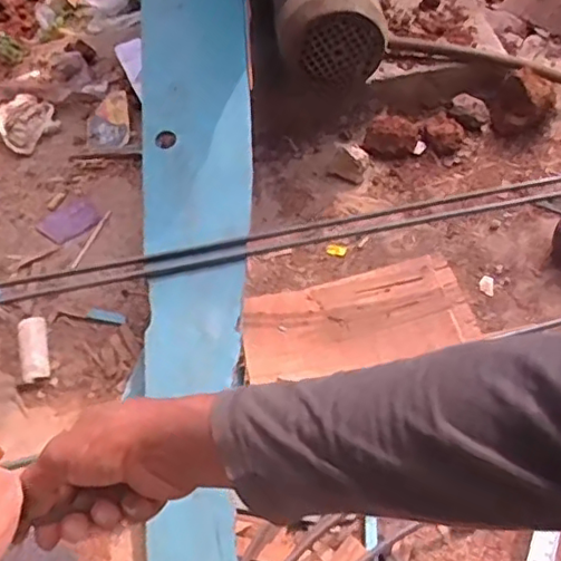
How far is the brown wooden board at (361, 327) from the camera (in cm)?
74.0
